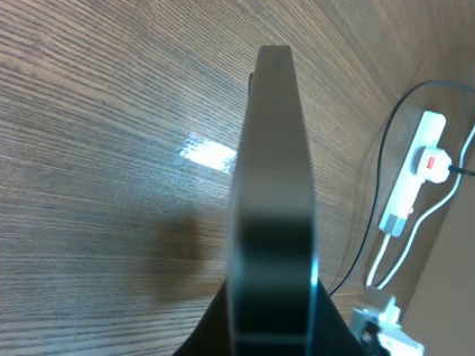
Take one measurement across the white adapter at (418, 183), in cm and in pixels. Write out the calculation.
Physical span ≈ 19.9 cm
Opposite edges: (398, 236), (445, 119)
Span in pixels = sqrt((445 - 398)^2 + (236 - 119)^2) = 126 px
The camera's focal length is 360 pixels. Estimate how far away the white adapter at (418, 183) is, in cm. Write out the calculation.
Depth = focal length * physical span / span in pixels = 360 * 19.9 / 126 = 56.9 cm
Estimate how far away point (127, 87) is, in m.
0.21
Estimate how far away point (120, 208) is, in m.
0.23
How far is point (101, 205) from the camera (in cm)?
21.5
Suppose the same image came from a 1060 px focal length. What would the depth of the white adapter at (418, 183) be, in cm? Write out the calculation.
Depth = focal length * physical span / span in pixels = 1060 * 19.9 / 126 = 167.4 cm
